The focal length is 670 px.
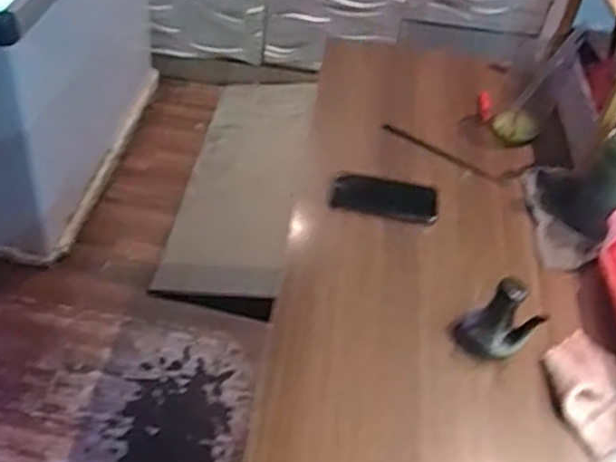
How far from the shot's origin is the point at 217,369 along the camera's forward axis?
1.746 meters

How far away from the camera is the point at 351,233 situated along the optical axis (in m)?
0.927

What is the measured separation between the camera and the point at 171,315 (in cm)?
186.7

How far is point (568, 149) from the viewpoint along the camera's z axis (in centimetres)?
112.0

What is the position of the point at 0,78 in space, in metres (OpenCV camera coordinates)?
(-0.740, -0.367, 1.570)

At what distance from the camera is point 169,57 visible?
104.49 inches

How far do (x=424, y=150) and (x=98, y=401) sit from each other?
3.432 ft

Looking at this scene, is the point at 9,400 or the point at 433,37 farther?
the point at 433,37

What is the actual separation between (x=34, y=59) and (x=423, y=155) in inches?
40.85

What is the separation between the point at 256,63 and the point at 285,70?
0.124 meters

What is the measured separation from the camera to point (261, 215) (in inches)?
87.32

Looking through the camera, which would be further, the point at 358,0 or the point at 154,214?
the point at 358,0

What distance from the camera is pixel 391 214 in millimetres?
970

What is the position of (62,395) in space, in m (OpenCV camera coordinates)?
(-0.608, 0.408, 1.646)

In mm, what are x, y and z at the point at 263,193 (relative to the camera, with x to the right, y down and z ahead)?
(-152, -127, 2271)

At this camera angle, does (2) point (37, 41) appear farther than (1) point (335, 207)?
Yes

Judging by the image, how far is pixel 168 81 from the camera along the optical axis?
269.4 centimetres

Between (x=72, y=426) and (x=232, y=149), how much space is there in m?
1.204

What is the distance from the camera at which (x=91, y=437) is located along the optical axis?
5.167ft

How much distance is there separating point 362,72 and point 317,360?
2.221ft

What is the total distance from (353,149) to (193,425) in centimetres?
87.6

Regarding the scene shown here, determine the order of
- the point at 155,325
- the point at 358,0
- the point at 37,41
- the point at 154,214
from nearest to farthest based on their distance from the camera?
the point at 37,41 < the point at 155,325 < the point at 154,214 < the point at 358,0

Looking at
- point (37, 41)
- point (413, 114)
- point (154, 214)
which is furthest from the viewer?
point (154, 214)
